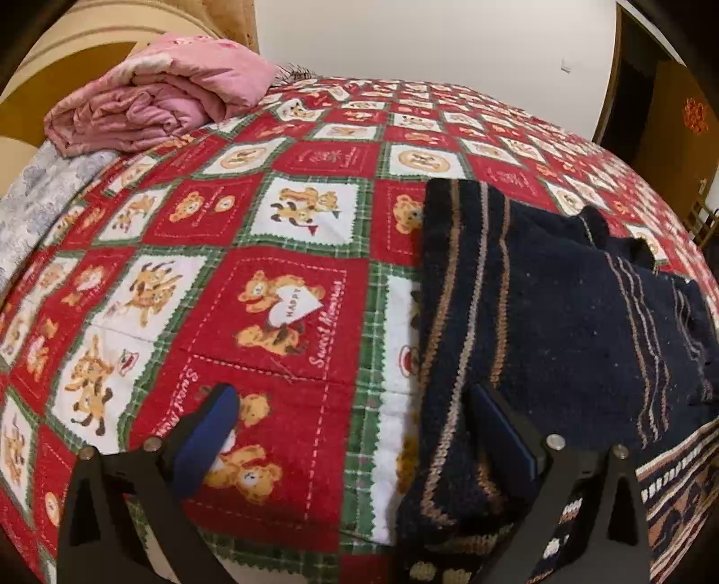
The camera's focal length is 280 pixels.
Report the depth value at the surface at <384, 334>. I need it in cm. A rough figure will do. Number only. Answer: 14
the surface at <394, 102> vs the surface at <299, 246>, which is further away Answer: surface at <394, 102>
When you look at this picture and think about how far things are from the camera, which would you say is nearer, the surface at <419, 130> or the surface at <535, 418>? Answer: surface at <535, 418>
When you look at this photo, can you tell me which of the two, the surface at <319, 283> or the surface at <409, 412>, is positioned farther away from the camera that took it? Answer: surface at <319, 283>
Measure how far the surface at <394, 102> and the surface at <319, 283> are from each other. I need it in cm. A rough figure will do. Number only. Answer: 53
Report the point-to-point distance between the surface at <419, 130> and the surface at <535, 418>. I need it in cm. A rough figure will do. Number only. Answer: 38
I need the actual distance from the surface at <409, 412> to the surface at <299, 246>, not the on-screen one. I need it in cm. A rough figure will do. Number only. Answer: 12
